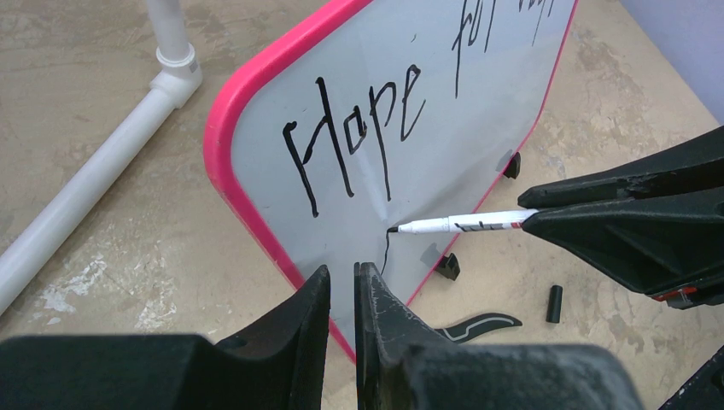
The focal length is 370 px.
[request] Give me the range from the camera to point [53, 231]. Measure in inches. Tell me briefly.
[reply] The camera is 11.3 inches from point [53, 231].
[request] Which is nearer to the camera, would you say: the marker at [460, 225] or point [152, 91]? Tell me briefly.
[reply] I'd say the marker at [460, 225].
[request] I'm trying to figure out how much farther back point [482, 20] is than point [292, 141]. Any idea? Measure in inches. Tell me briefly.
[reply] Approximately 2.6 inches.
